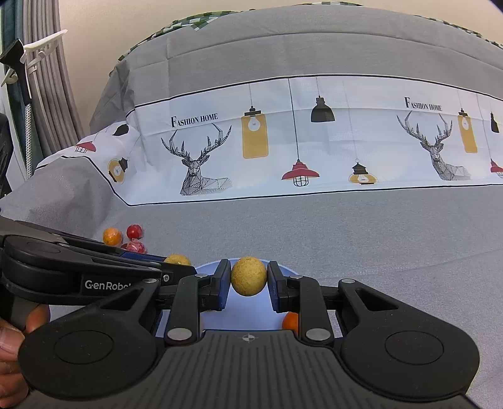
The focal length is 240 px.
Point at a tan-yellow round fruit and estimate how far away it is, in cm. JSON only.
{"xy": [248, 274], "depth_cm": 12.4}
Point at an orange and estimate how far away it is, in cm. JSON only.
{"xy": [290, 321], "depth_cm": 20.0}
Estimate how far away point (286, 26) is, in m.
0.461
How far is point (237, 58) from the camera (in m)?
0.504
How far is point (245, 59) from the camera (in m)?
0.503
